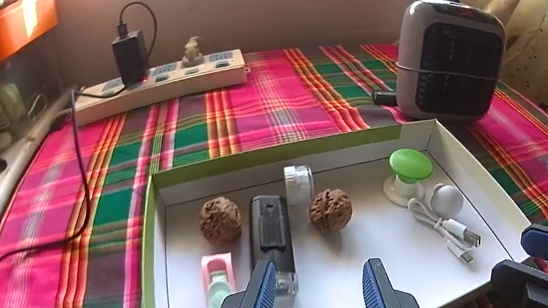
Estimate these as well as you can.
Query: Which direction, left or right as seen in the image, should the white power strip be nudged to get it closer to the walnut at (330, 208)?
Result: right
Query: Suppose the walnut leans over sideways onto the white power strip. Which side of the walnut should be propped, left or right, camera's view?
Result: left
